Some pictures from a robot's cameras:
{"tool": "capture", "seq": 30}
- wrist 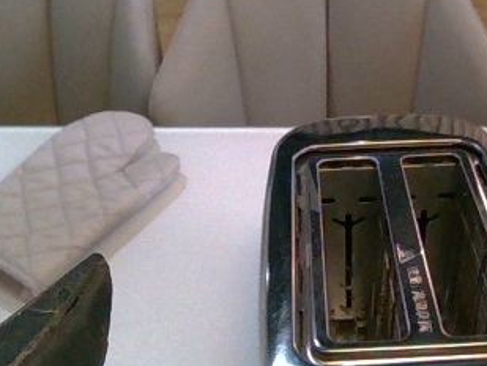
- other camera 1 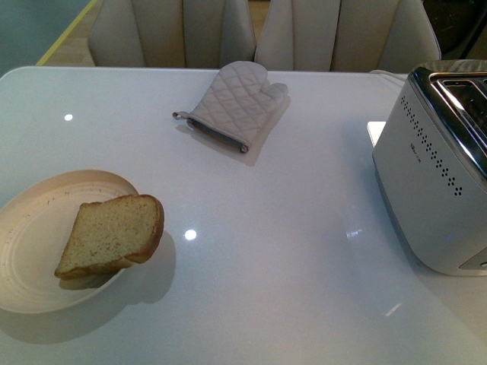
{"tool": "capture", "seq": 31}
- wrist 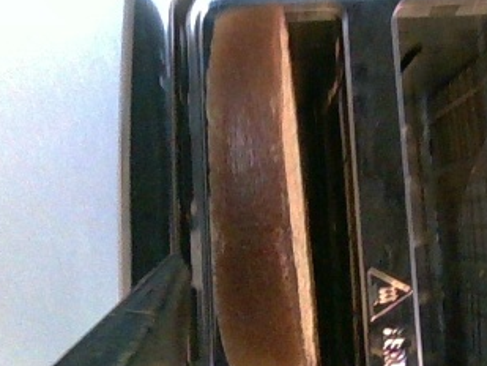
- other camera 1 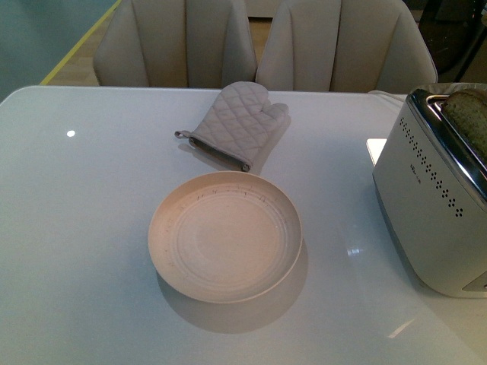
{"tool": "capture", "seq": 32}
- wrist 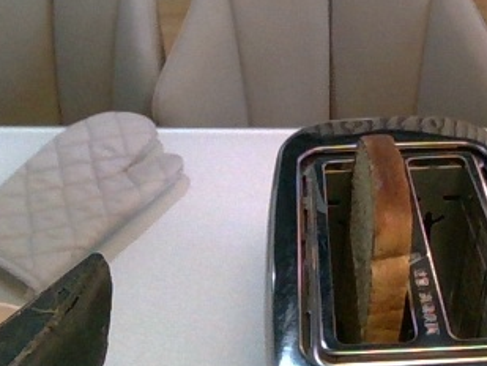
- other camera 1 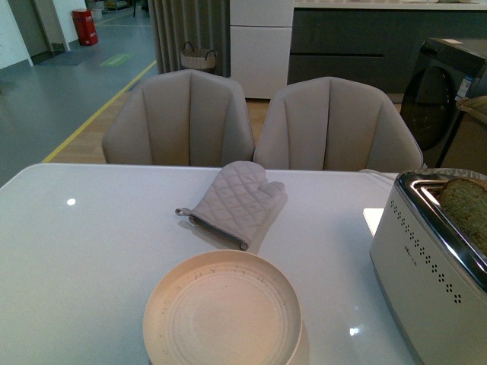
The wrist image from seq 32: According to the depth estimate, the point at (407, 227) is 29.7 centimeters from the camera.
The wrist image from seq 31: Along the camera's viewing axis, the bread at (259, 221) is 14.8 centimeters out.
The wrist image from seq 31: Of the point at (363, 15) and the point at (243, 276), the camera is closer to the point at (243, 276).
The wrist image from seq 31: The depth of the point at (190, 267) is 18.7 centimeters.
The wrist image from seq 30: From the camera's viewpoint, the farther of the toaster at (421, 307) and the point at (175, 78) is the point at (175, 78).
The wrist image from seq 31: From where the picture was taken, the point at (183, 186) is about 18.9 centimeters away.
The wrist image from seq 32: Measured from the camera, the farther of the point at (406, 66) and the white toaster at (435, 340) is the point at (406, 66).
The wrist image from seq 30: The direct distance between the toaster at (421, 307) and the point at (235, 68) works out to 64.0 centimeters.
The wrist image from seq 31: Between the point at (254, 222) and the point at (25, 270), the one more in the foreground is the point at (254, 222).
